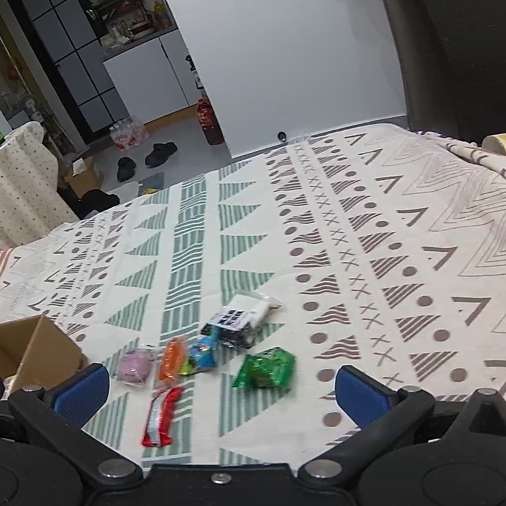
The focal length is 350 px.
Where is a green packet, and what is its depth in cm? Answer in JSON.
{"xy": [270, 368], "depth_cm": 31.2}
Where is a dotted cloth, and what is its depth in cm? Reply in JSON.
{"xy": [7, 202], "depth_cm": 92.4}
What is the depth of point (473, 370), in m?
0.249
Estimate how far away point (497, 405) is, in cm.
6.6
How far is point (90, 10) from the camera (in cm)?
224.7
